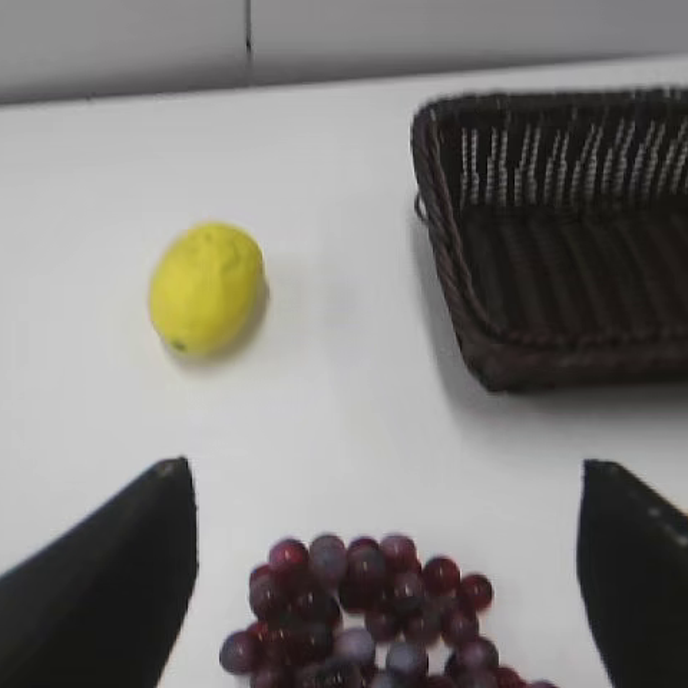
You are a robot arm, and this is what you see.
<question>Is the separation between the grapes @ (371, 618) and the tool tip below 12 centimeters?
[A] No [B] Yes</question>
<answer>A</answer>
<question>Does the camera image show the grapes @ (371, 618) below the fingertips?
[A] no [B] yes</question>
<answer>B</answer>
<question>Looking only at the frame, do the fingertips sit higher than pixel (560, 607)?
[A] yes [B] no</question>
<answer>A</answer>
